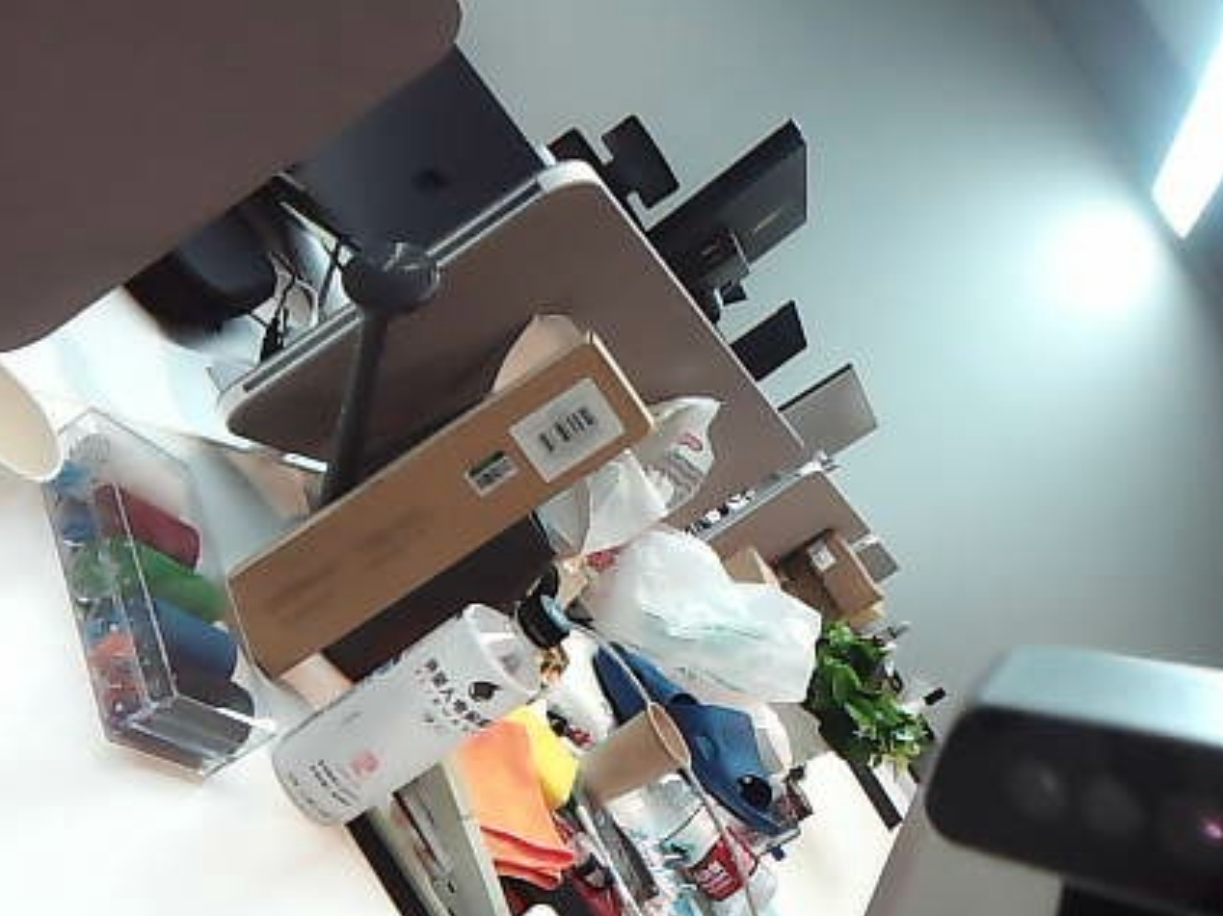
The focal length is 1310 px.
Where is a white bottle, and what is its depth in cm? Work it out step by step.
Pixel: (464, 674)
Edges: (290, 796), (556, 613)
Apparent size = √((556 - 290)² + (796 - 613)²) = 323 px
Physical size ≈ 19.3 cm
Distance = focal length · physical size / apparent size = 1310 · 19.3 / 323 = 78.3 cm
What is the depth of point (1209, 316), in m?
4.541
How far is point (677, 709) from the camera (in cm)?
147.5
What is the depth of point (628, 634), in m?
1.603
